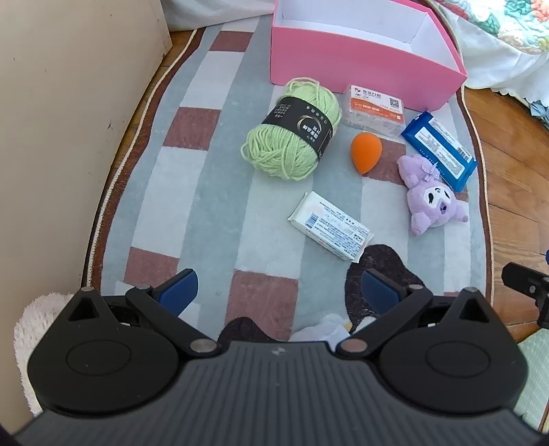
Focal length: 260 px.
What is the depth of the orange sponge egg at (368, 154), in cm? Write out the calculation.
Actual size ≈ 3.9 cm
Opposite edges: (350, 145), (379, 160)
Size in pixels = √((379 - 350)² + (160 - 145)²) = 33 px
Distance = focal length × actual size / size in pixels = 260 × 3.9 / 33 = 30.7 cm
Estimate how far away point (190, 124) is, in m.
0.328
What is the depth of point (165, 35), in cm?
34.8
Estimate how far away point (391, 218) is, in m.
0.295
